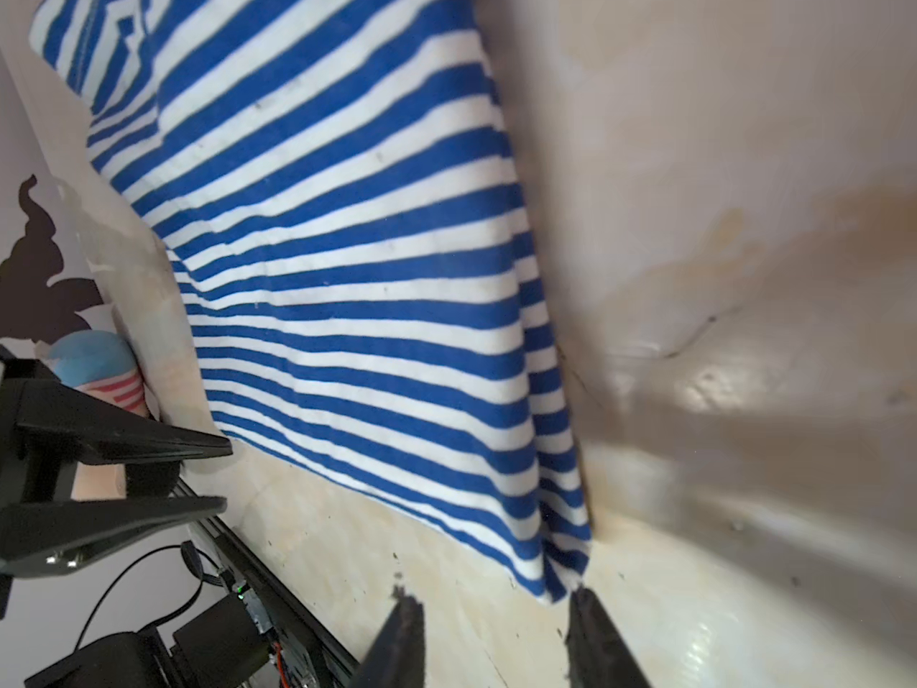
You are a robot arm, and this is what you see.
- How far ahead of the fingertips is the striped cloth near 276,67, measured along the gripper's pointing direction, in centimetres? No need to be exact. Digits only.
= 5
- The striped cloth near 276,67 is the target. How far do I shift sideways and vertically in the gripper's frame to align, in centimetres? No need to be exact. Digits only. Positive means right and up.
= (-5, 9)
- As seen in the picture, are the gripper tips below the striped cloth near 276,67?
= yes
